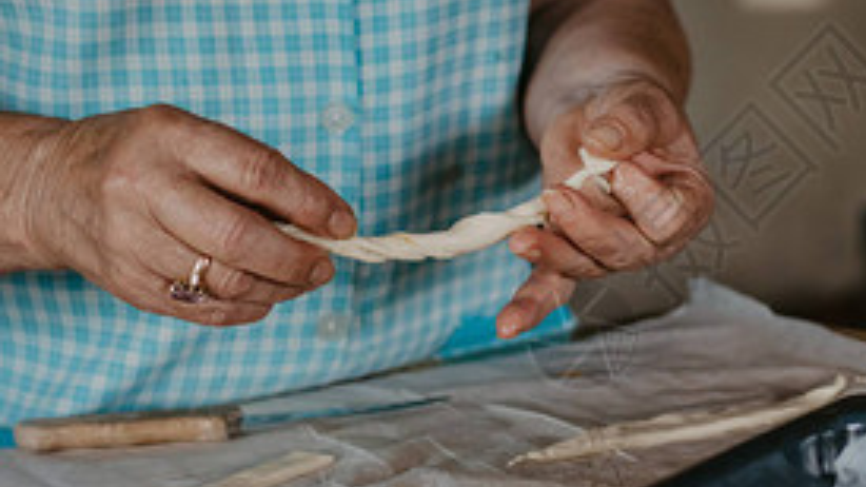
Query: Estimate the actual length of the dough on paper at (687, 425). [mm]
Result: 177
